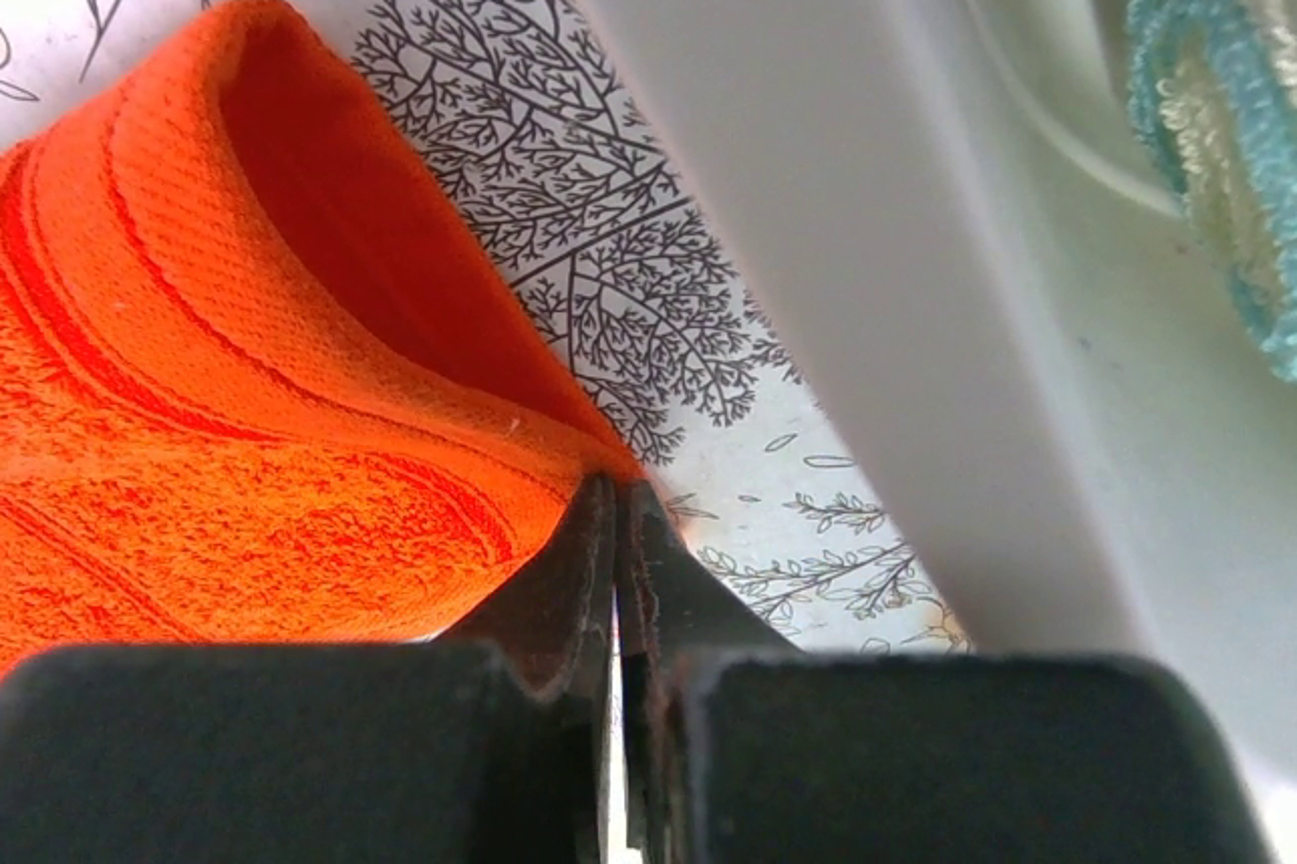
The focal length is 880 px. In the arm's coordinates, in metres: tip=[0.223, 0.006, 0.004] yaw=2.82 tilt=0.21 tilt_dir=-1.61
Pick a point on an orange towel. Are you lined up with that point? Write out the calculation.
Orange towel: pixel (186, 409)
Spot straight below the gripper: (620, 475)
Gap right in the picture ≈ -0.062 m
Gap up in the picture ≈ 0.027 m
Picture right, in the arm's axes = (cos(yaw), sin(yaw)) = (cos(2.82), sin(2.82)) = (-0.949, 0.316)
Picture up, in the arm's axes = (-sin(yaw), cos(yaw)) = (-0.316, -0.949)
Move = gap right * picture right + gap up * picture up = -0.062 * (-0.949, 0.316) + 0.027 * (-0.316, -0.949) = (0.050, -0.045) m
Target = tip + move = (0.223, 0.006) + (0.050, -0.045) = (0.273, -0.039) m
Distance to move = sqrt(0.050^2 + (-0.045)^2) = 0.067 m
Lined up (within 0.02 m)? 0.067 >= 0.02, so no
